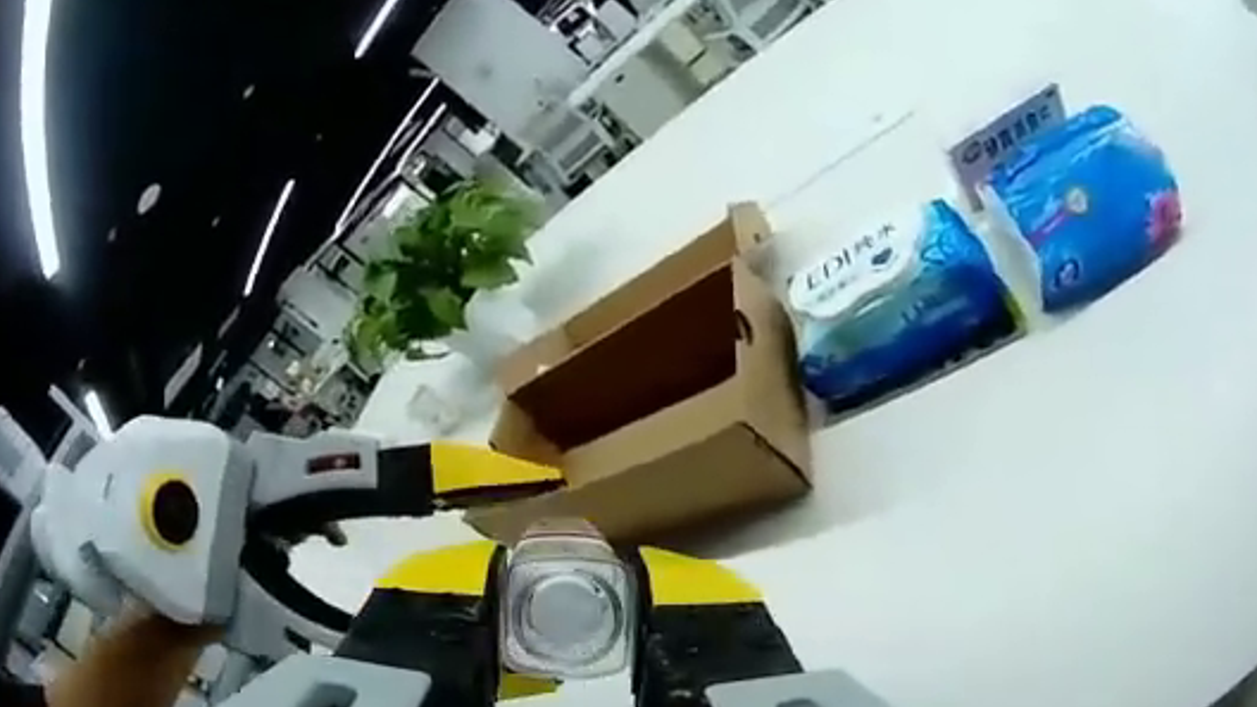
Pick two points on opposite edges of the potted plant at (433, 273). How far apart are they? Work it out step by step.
Physical size ≈ 24.4 cm
Endpoints: (365, 273), (517, 273)
Apparent size = 517 - 365 = 152 px
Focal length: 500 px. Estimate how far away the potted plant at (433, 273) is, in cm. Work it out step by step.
Distance = focal length × physical size / apparent size = 500 × 24.4 / 152 = 80.3 cm
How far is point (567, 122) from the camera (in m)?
3.256
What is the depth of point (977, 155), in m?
0.259
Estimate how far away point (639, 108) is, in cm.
303.4
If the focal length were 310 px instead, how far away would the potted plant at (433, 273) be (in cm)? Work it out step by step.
Distance = focal length × physical size / apparent size = 310 × 24.4 / 152 = 49.8 cm
